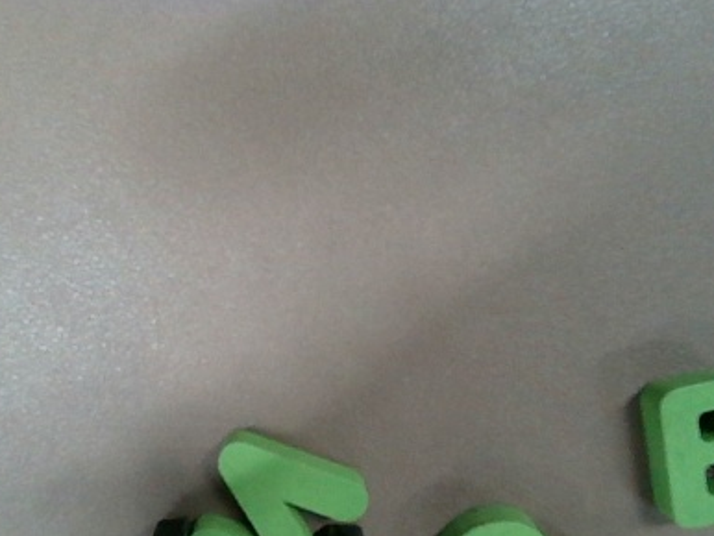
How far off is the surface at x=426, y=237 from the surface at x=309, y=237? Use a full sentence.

The actual distance between the surface at x=309, y=237 and the surface at x=426, y=237 is close to 0.9 in.

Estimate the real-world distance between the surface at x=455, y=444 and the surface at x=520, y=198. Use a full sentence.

The surface at x=520, y=198 lies at a distance from the surface at x=455, y=444 of about 2.1 in.

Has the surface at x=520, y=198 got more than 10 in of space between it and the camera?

No.

